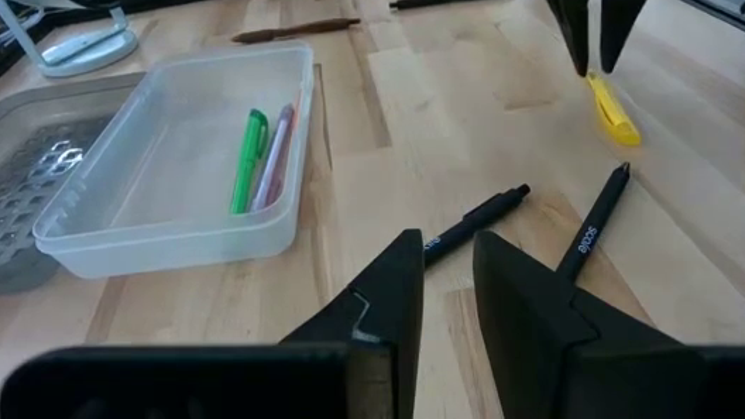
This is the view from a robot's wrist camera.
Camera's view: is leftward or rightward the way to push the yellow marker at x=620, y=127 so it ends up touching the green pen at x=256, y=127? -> leftward
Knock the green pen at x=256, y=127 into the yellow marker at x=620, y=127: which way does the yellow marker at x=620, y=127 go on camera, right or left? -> right
